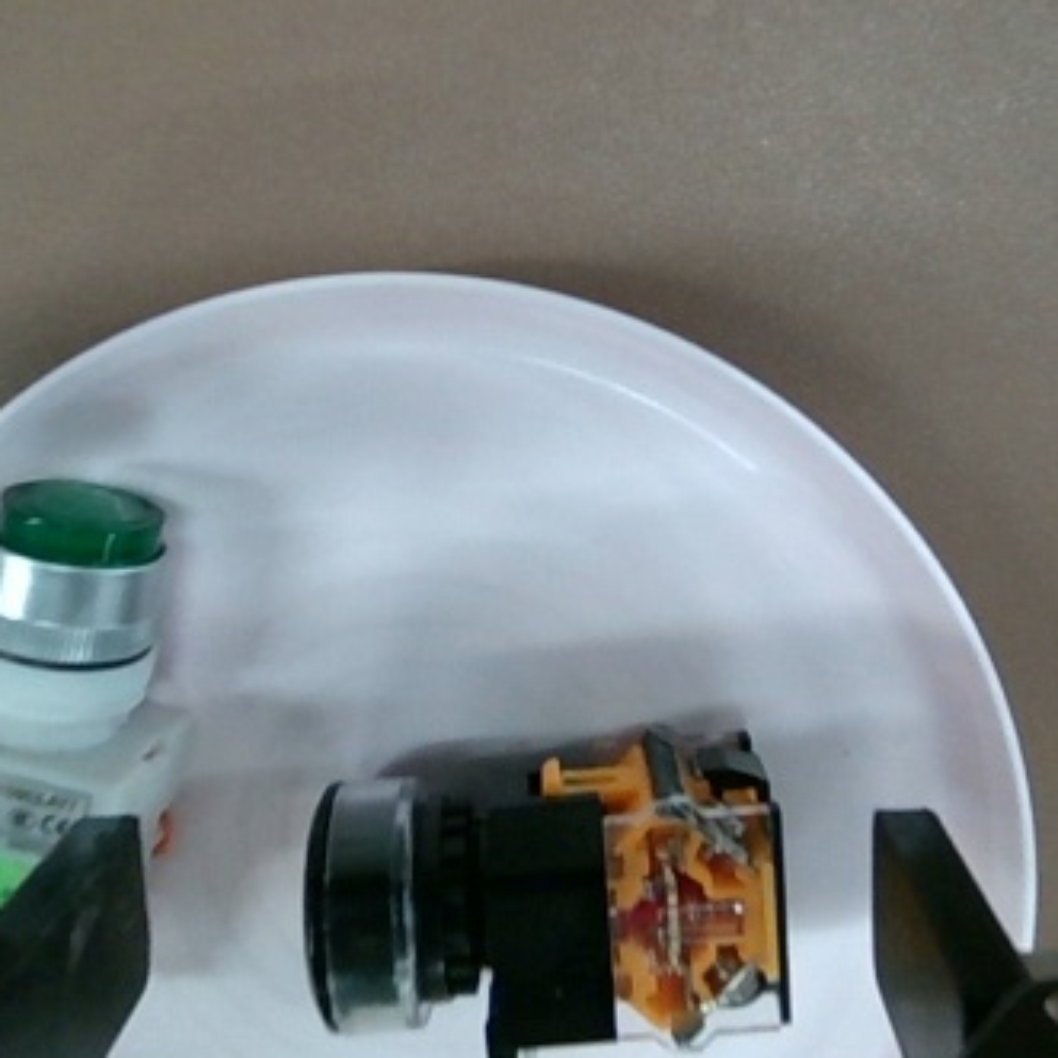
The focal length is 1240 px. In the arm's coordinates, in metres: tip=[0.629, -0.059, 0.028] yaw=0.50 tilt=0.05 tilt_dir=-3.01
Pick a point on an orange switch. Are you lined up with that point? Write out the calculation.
Orange switch: pixel (576, 893)
Going straight down, the gripper lands at: (530, 728)
Gap right in the picture ≈ 0.009 m
Gap up in the picture ≈ -0.015 m
Picture right, in the arm's axes = (cos(yaw), sin(yaw)) = (cos(0.50), sin(0.50)) = (0.878, 0.479)
Picture up, in the arm's axes = (-sin(yaw), cos(yaw)) = (-0.479, 0.878)
Move = gap right · picture right + gap up · picture up = 0.009 · (0.878, 0.479) + (-0.015) · (-0.479, 0.878) = (0.015, -0.009) m
Goal = tip + move = (0.629, -0.059) + (0.015, -0.009) = (0.644, -0.068) m
Length of the move = √(0.015² + (-0.009)²) = 0.017 m
Lined up (within 0.02 m)? 0.017 < 0.02, so yes
